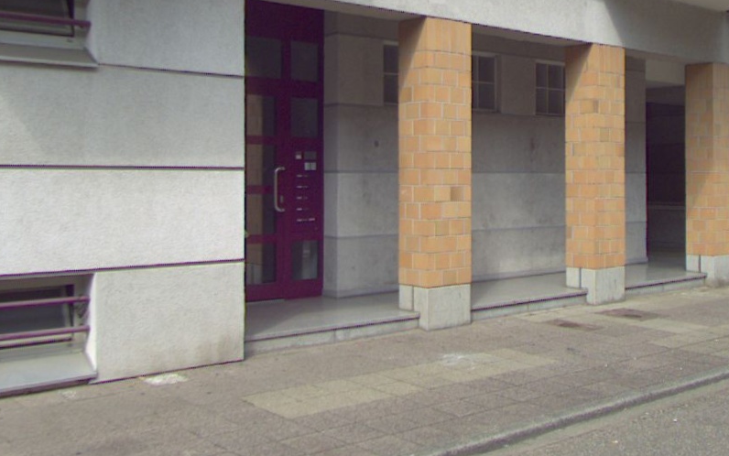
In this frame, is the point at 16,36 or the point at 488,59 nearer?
the point at 16,36

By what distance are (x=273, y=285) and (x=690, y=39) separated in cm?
610

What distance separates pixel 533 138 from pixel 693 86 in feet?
7.71

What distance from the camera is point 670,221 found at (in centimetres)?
1728

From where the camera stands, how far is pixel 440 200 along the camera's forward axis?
845 centimetres

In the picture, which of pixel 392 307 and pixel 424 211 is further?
pixel 392 307

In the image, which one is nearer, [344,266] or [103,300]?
[103,300]

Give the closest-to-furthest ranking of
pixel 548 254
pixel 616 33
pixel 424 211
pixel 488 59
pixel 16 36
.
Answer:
pixel 16 36
pixel 424 211
pixel 616 33
pixel 488 59
pixel 548 254

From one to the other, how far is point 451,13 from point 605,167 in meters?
2.82

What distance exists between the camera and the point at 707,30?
37.7 feet

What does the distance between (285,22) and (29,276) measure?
4119 mm

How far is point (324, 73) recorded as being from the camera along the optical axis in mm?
9453

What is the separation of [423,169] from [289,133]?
157cm

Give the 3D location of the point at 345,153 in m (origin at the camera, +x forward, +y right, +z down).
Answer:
(9.42, -0.19, -0.75)

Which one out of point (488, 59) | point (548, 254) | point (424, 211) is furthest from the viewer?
point (548, 254)

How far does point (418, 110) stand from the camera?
8436mm

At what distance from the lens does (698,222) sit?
470 inches

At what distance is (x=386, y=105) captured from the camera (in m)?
9.73

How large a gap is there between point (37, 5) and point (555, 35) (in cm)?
554

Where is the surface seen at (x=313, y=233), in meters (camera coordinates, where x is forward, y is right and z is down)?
(9.45, -0.53, 0.05)

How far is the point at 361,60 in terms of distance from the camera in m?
9.52

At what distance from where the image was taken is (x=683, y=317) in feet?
30.5

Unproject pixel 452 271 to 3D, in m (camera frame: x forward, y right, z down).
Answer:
(8.60, 0.83, 0.39)
